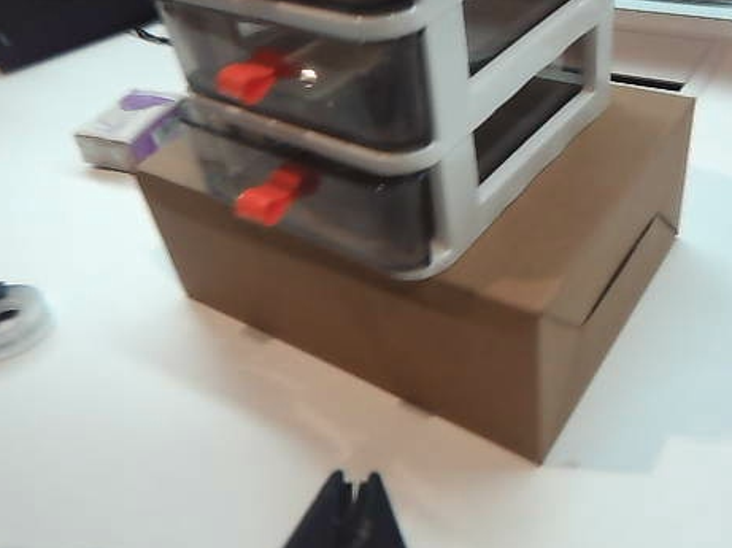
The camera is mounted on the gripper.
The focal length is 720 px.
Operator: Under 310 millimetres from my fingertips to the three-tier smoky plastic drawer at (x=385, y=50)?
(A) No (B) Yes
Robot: (B) Yes
